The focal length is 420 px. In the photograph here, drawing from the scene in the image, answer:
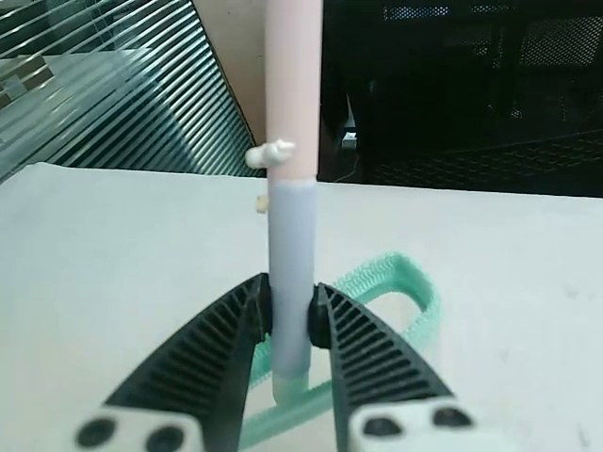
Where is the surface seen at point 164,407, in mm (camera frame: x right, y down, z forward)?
(-28, 34, 81)

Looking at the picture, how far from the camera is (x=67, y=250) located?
1.653 feet

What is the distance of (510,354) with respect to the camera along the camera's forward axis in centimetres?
32.5

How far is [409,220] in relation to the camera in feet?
1.439

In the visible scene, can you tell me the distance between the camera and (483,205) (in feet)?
1.424

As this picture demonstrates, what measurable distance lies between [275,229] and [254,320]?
26 mm

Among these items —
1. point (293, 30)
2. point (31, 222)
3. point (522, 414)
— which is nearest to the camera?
point (293, 30)

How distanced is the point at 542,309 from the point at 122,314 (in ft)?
1.248

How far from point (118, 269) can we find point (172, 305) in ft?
0.308

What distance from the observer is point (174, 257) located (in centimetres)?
46.3

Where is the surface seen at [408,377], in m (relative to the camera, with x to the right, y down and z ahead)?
(0.021, 0.032, 0.091)

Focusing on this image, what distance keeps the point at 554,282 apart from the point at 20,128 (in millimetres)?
768

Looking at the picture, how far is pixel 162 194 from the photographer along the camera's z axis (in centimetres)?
54.7

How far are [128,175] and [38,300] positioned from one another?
0.678 feet

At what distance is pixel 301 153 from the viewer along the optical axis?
0.114 m

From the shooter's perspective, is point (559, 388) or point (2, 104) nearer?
point (559, 388)

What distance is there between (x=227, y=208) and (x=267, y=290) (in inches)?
15.18

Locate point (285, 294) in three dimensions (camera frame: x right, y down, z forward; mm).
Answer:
(-8, 21, 129)

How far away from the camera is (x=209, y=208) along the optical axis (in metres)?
0.509

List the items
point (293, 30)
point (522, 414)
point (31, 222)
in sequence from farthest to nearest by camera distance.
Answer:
point (31, 222) → point (522, 414) → point (293, 30)

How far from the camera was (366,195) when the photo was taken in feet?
1.562

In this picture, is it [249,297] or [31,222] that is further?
[31,222]

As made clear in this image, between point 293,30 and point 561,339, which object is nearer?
point 293,30
